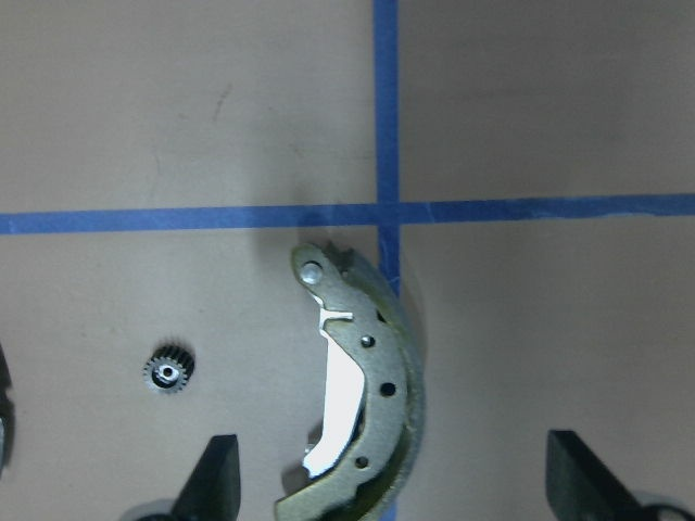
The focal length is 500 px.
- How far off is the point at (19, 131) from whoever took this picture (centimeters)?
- The camera is 21.6cm from the point at (19, 131).
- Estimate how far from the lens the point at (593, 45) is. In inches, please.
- The depth is 8.1in.
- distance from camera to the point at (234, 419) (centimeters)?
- Roughly 25.7cm from the viewpoint.
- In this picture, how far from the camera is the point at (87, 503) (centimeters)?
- It's about 27.2cm away.
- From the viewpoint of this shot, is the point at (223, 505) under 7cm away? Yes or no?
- no
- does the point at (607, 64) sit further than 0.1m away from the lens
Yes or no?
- yes
